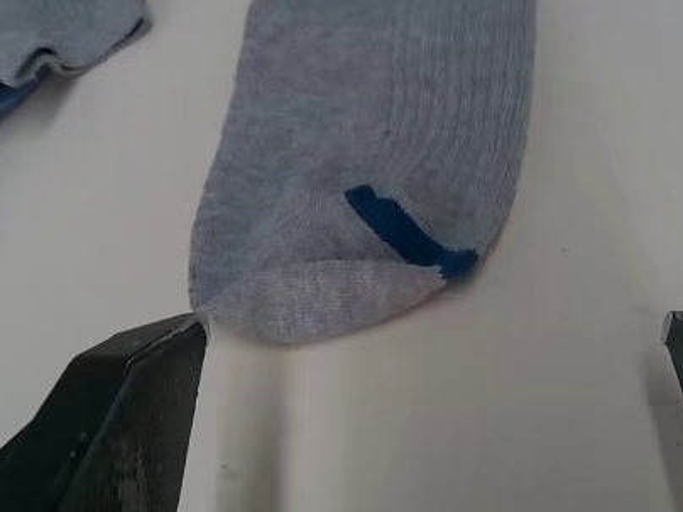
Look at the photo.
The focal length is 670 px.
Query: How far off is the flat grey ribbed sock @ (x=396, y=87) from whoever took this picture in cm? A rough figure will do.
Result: 16
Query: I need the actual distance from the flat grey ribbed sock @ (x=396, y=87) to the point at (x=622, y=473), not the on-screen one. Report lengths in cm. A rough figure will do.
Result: 10
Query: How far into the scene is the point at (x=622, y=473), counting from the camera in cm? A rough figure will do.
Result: 10
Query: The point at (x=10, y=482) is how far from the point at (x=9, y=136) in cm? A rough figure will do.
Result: 21
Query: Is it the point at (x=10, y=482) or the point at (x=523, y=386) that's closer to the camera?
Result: point at (x=10, y=482)
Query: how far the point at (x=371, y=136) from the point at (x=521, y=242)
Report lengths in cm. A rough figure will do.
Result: 5
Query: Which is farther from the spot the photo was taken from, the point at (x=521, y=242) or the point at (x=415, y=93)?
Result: point at (x=415, y=93)
